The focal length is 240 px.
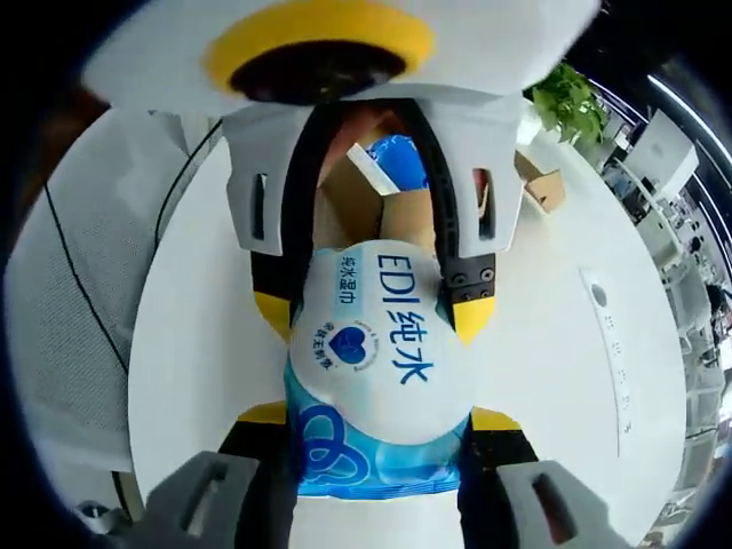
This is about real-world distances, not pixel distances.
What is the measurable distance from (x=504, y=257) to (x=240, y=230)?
25.7cm

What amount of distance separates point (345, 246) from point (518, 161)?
30.4cm

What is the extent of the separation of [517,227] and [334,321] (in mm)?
289

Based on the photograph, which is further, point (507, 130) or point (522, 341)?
point (522, 341)

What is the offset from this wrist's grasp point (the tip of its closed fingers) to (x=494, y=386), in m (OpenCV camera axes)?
(0.088, 0.024, 0.051)

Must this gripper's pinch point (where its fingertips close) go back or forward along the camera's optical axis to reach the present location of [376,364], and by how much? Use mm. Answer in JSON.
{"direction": "back", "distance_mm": 42}

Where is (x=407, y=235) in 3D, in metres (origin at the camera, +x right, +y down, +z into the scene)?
(0.022, -0.045, 0.181)

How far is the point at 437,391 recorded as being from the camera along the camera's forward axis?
8.2 cm

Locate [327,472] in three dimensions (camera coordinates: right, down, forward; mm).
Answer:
(-19, 65, 69)

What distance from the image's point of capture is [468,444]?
0.072 metres

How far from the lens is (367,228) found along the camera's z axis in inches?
6.75

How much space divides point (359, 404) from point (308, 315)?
43mm

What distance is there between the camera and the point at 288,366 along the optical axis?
8.9 centimetres

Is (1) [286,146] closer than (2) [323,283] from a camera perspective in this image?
Yes

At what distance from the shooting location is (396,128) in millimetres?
313

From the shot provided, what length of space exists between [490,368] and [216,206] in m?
0.344

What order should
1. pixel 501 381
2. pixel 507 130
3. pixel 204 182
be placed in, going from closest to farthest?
pixel 507 130, pixel 501 381, pixel 204 182

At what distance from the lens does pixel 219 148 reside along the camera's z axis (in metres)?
0.295

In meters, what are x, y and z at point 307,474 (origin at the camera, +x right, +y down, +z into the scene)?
(-0.027, 0.068, 0.069)

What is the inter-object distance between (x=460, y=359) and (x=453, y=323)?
0.021 m

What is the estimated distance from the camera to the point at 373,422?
0.075 m

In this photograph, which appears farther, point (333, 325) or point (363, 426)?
point (333, 325)

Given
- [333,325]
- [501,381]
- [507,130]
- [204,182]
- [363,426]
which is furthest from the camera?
[204,182]

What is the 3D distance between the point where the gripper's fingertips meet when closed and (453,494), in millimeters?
114

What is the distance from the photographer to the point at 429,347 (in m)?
0.094

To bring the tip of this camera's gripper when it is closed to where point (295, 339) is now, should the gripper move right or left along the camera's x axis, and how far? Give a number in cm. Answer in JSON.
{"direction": "left", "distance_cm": 4.5}

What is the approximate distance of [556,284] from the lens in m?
0.241
